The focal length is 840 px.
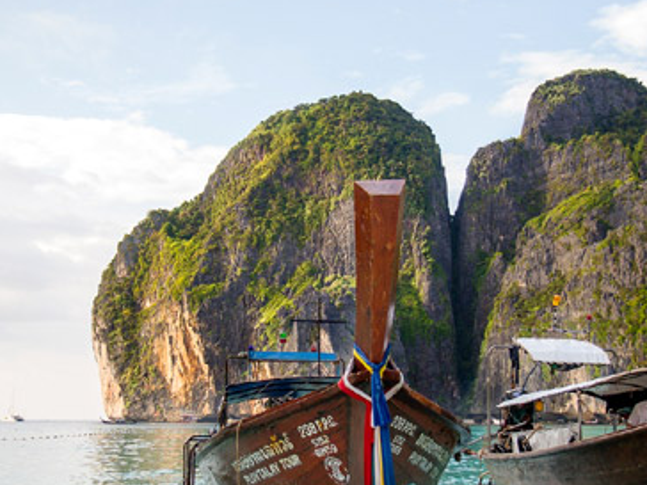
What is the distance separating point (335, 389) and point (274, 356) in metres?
6.58

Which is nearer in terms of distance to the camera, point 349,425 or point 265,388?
point 349,425

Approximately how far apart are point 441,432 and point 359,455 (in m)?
1.96

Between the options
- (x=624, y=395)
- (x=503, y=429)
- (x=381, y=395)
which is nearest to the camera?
(x=381, y=395)

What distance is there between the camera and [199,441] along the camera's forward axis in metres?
12.6

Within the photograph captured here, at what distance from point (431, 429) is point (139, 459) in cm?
2681

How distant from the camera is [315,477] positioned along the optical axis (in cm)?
910

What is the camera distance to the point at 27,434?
71874 mm

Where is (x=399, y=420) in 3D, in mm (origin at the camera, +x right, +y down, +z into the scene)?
(826, 1942, 9059)

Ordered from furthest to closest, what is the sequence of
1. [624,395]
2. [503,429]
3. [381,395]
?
[503,429], [624,395], [381,395]

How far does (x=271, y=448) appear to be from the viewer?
31.9 ft

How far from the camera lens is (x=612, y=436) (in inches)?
434

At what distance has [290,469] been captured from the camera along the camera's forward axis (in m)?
9.47

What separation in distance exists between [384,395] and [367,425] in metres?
0.45

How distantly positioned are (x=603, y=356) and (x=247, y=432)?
463 inches

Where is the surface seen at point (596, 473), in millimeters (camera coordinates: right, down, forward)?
(3894, 3299, 11773)

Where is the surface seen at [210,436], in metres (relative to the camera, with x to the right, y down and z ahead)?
(-1.67, 2.87, 12.34)

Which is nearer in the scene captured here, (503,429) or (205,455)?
(205,455)

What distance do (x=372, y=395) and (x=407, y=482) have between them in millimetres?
2391

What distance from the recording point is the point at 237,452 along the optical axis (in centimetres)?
1037

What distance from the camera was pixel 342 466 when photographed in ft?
28.5

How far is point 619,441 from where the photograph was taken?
36.0ft

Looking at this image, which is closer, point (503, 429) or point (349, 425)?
point (349, 425)
